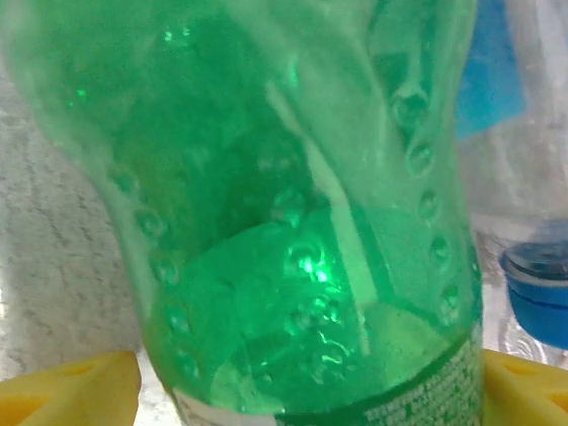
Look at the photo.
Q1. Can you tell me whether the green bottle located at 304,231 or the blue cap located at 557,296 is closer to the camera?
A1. the green bottle

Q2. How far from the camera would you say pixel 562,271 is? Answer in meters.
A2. around 0.091 meters

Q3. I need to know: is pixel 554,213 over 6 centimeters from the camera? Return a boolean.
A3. true

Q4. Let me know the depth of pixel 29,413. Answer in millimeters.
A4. around 71 millimeters

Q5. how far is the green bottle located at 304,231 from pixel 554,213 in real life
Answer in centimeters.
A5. around 12.3 centimeters

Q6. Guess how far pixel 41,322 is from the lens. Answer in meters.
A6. around 0.093 meters

